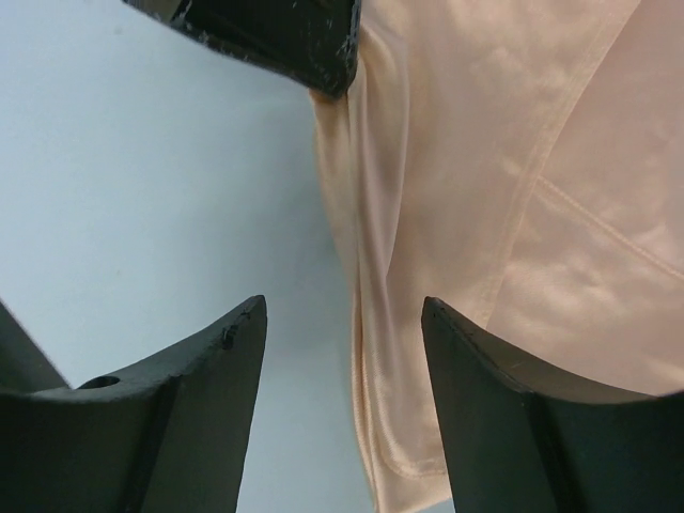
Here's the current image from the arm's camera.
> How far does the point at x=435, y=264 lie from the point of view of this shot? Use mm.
189 mm
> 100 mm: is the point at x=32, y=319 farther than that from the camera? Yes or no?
yes
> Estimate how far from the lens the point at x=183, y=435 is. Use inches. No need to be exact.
3 in
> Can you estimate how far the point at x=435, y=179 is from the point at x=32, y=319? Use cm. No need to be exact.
18 cm
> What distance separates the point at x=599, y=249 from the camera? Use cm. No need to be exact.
20 cm
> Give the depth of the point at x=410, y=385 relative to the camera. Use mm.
192 mm
